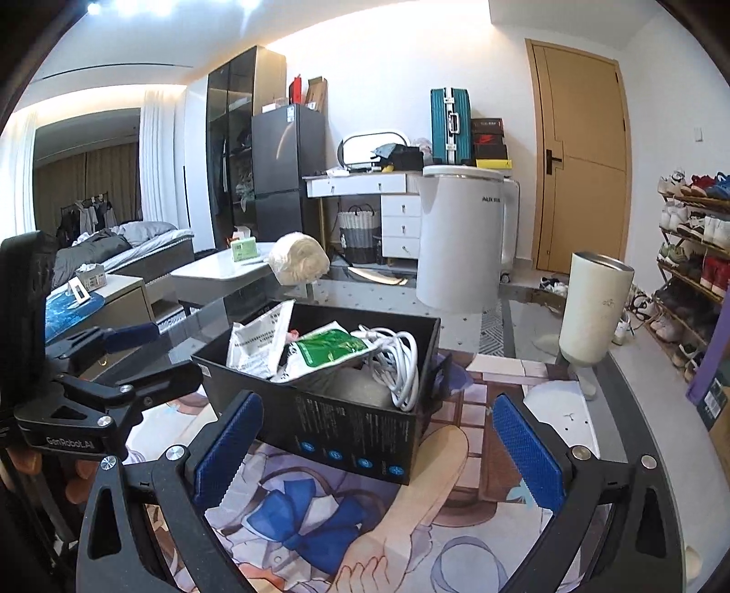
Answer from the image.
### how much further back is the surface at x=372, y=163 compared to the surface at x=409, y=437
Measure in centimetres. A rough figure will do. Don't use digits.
one hundred eighty-one centimetres

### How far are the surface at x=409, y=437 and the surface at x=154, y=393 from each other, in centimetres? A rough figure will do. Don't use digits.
fourteen centimetres

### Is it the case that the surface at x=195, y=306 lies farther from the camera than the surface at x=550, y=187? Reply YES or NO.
NO

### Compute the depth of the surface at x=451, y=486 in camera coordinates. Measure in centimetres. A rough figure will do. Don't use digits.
sixteen centimetres

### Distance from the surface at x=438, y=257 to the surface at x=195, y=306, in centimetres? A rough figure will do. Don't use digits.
one hundred seventeen centimetres

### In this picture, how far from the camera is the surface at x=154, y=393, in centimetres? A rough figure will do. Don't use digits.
ten centimetres

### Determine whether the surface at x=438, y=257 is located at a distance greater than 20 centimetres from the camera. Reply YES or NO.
YES

